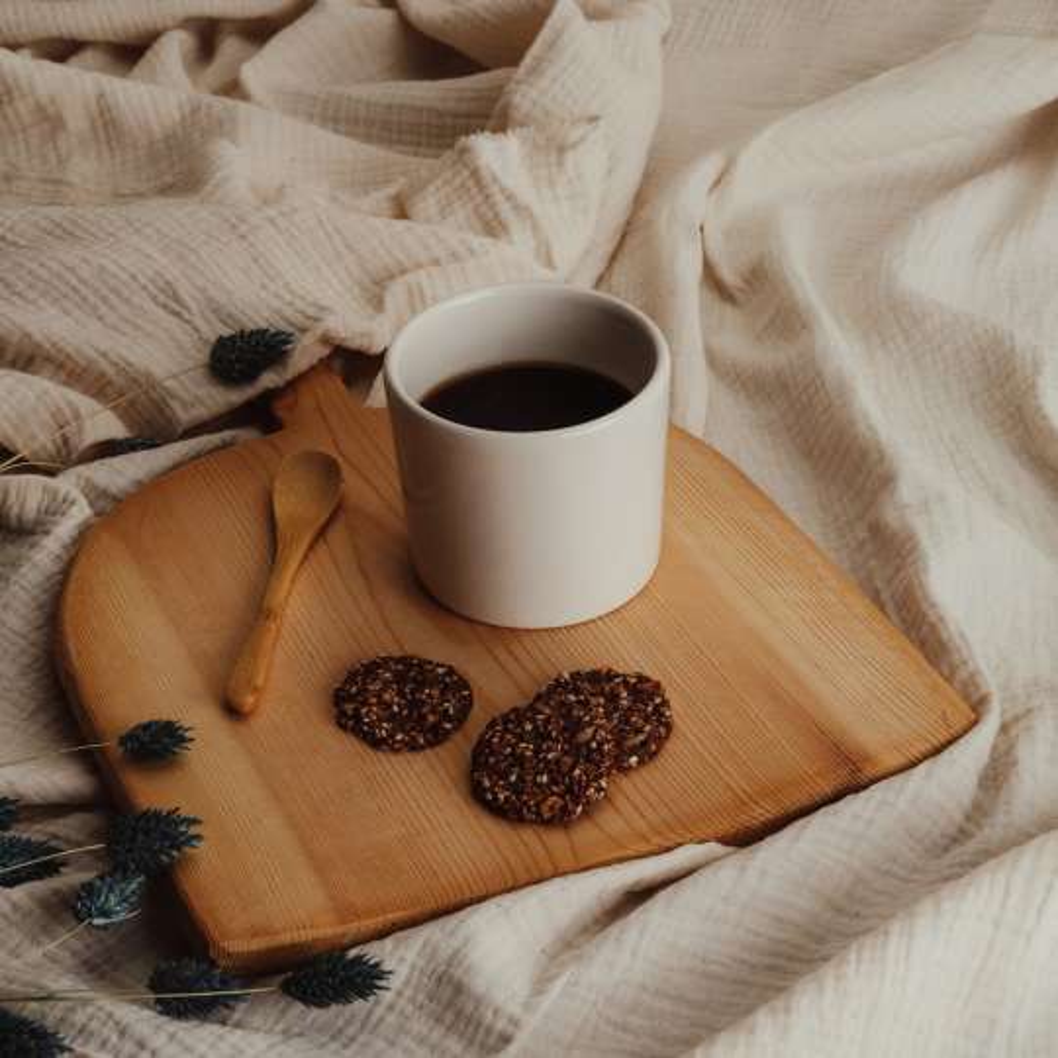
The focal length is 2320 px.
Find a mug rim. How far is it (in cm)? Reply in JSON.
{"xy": [520, 288], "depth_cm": 70.7}
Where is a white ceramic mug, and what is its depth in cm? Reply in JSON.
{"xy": [533, 482], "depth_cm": 66.6}
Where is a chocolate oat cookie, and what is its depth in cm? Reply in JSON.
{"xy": [543, 763], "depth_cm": 64.8}
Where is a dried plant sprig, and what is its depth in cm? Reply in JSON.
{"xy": [336, 980], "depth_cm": 60.7}
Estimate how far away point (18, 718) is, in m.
0.709
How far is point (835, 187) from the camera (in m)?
0.933
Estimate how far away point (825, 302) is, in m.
0.879
